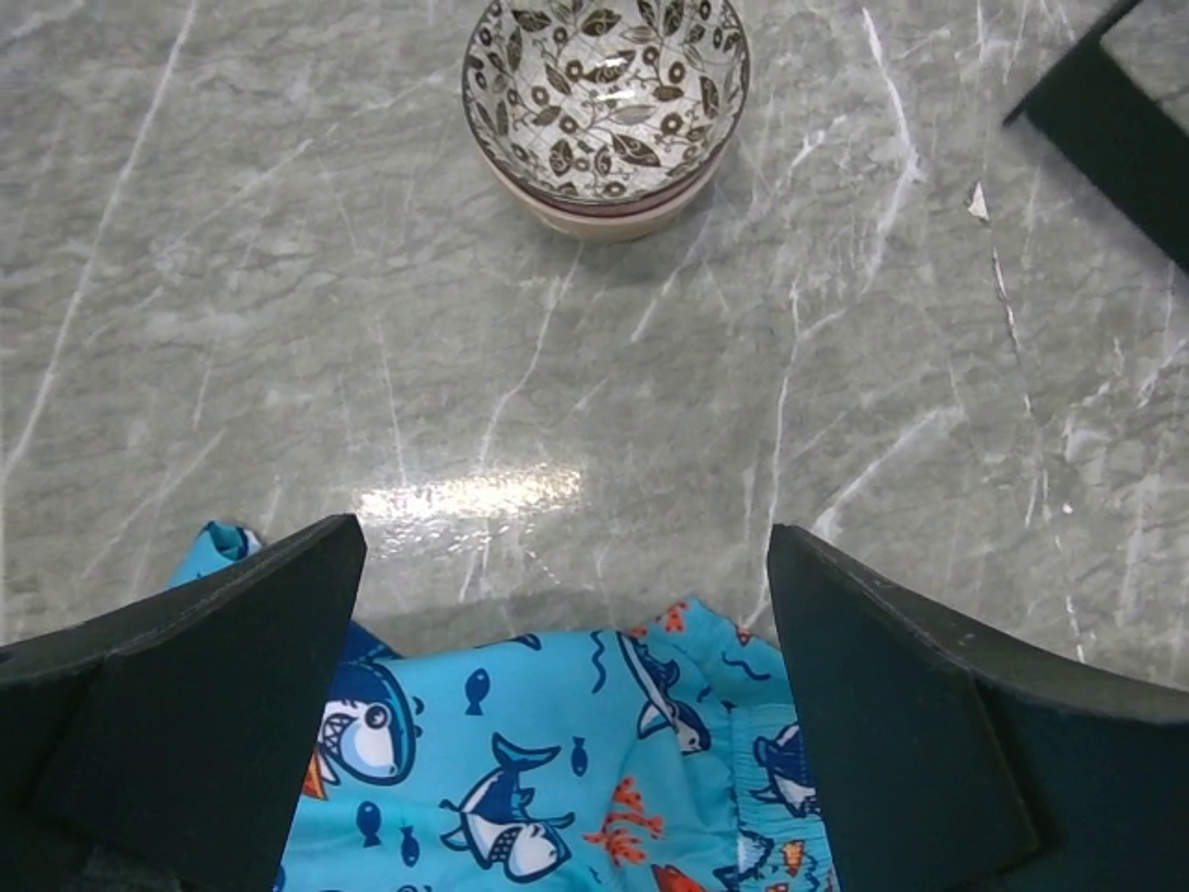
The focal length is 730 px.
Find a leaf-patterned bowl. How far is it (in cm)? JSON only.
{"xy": [601, 103], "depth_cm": 34.2}
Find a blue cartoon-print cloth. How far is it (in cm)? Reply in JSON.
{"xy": [601, 760], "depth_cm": 27.8}
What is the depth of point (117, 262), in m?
0.36
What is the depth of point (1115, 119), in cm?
37.1
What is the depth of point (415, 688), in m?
0.28
